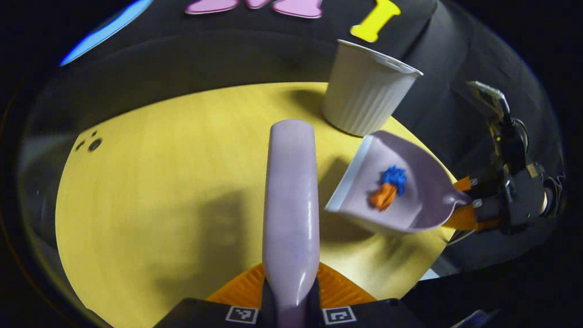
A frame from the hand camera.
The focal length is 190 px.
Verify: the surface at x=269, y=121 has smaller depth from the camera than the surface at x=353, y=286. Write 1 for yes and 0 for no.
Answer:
0
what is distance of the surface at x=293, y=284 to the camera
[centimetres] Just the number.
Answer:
8.9
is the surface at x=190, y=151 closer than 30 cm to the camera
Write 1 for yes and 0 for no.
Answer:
0
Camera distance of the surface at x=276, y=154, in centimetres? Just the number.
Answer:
14.1
